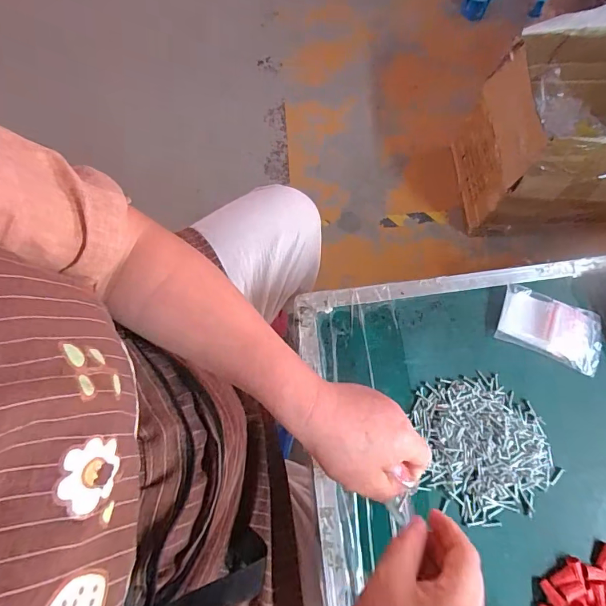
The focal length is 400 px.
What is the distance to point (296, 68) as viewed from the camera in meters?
1.580

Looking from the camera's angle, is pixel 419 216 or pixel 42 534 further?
pixel 419 216

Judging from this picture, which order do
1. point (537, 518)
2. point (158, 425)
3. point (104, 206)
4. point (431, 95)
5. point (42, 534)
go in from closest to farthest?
point (42, 534) → point (104, 206) → point (158, 425) → point (537, 518) → point (431, 95)

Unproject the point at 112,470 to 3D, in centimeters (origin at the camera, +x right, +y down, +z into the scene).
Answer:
(-9.7, 8.3, 23.5)

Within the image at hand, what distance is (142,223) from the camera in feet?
1.080

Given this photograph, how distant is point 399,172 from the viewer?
140.9 cm

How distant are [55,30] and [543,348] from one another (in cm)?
152.4

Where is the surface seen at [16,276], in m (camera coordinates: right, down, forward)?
(-0.143, -0.016, 0.215)

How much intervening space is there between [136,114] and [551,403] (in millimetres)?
1721

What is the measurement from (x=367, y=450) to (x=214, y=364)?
0.136 m

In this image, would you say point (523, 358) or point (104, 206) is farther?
point (523, 358)

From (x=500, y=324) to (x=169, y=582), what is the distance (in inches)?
15.67

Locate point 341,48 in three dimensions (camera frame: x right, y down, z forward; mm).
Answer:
(163, -1085, 1551)

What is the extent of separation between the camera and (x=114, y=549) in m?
0.241

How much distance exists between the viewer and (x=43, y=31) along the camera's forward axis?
1.168 m

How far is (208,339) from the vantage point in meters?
0.325

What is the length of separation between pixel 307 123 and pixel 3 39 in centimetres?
99.6

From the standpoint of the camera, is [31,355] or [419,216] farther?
[419,216]

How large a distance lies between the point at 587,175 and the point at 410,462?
93.4cm

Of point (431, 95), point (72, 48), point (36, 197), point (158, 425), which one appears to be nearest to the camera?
point (36, 197)

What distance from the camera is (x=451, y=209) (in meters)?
1.292

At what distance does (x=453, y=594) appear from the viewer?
10.93 inches

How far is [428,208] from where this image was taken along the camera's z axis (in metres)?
1.317
